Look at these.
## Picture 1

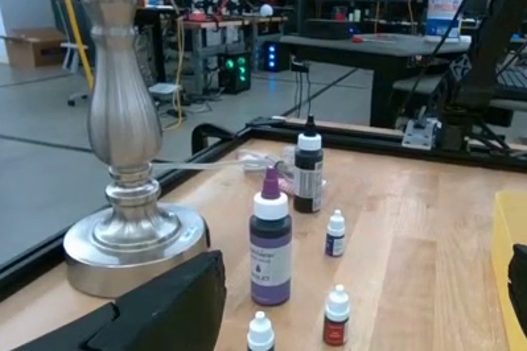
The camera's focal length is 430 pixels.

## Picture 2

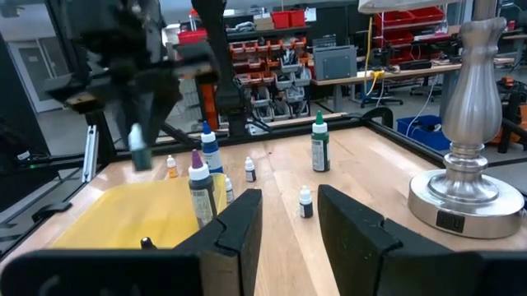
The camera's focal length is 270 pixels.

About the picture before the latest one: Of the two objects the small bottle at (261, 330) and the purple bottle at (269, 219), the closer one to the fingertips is the small bottle.
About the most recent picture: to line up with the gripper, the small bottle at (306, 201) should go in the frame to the left.
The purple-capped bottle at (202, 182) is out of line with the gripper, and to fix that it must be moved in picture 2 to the right.
